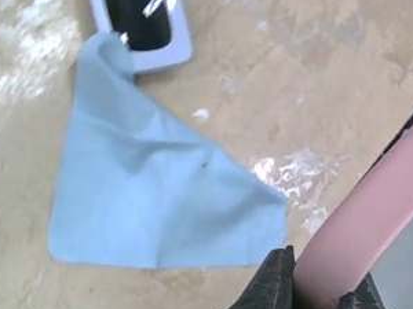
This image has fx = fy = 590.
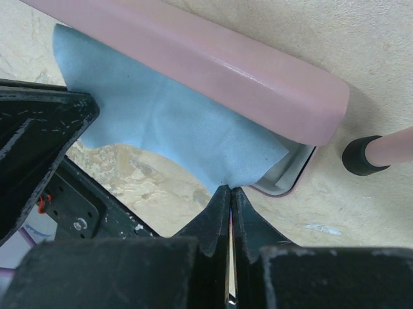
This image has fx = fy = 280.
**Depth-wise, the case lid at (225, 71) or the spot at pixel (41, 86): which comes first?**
The case lid at (225, 71)

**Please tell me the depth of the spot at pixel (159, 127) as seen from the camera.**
16.6 centimeters

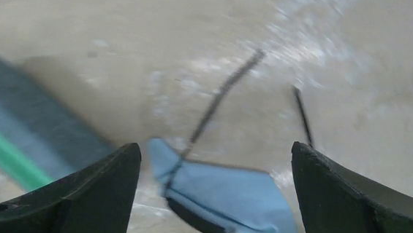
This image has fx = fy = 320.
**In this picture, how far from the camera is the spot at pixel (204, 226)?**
28.8 centimeters

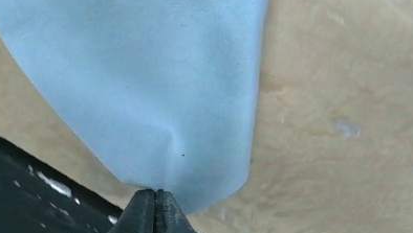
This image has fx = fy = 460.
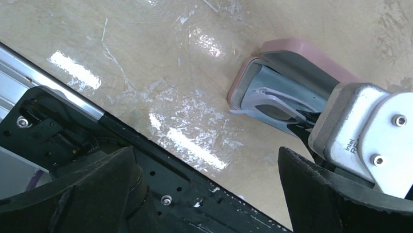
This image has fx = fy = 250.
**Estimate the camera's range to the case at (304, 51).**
21.2 centimeters

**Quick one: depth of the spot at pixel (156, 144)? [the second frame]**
17.4 centimeters

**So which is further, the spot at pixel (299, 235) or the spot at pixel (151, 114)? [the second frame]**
The spot at pixel (299, 235)

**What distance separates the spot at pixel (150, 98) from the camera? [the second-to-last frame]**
13.9 centimeters

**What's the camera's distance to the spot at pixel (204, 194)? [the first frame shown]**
35.2 centimeters

